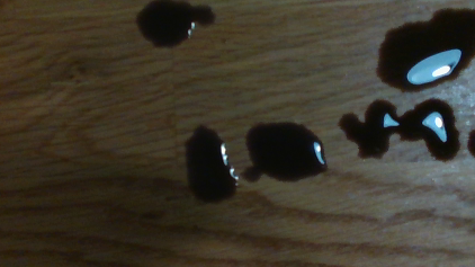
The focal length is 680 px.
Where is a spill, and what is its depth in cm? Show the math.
Location: (284, 149)
Edge pixels: (249, 153), (323, 149)
Apparent size = √((323 - 249)² + (153 - 149)²) = 74 px
Real size ≈ 2.4 cm
Depth = focal length · real size / apparent size = 680 · 2.4 / 74 = 22.1 cm
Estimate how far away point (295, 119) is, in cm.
22.4
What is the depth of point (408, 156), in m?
0.22
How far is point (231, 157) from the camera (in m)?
0.22
